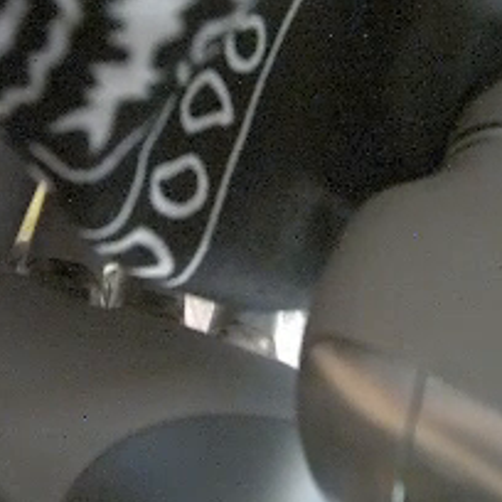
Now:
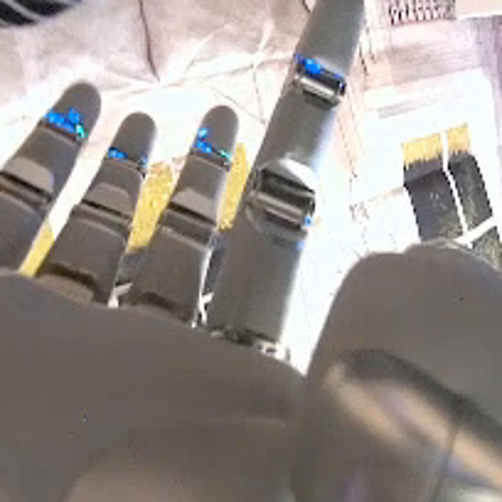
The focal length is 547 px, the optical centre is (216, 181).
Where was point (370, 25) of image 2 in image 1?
out of view
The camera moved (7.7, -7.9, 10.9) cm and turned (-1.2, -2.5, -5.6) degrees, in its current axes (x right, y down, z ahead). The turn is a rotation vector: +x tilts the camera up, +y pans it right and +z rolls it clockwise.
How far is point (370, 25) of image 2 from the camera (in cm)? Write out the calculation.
In image 1: out of view, so can't triangulate
Estimated depth: about 60.7 cm
